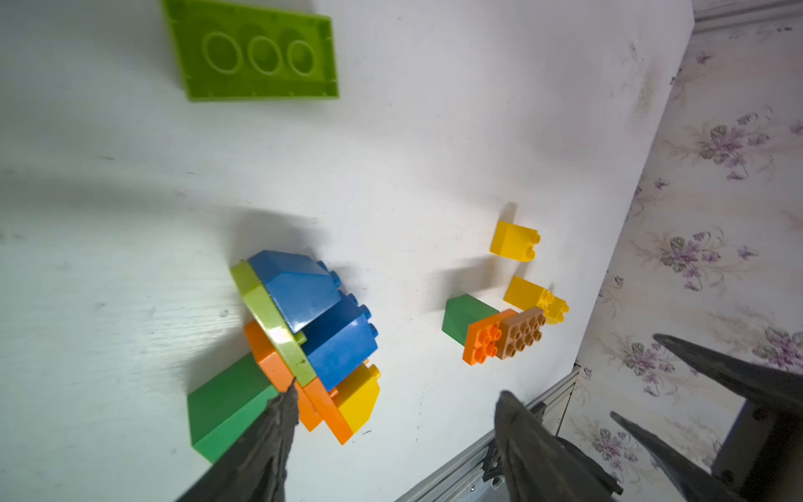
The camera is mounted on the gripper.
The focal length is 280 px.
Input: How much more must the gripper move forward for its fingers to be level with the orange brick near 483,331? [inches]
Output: 4.6 in
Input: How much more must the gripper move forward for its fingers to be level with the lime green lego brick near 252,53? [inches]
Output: 3.1 in
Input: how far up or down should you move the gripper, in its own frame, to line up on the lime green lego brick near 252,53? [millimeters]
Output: 103 mm up
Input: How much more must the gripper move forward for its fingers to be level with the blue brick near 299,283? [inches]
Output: 2.0 in
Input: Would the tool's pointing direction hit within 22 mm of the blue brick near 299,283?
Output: no
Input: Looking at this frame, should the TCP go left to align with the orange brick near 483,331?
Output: no
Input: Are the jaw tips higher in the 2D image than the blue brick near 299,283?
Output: no
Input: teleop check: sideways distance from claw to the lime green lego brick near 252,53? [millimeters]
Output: 60 mm left
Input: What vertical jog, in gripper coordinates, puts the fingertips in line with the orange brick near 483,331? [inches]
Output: 3.0 in down
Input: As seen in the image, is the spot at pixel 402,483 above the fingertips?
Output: no
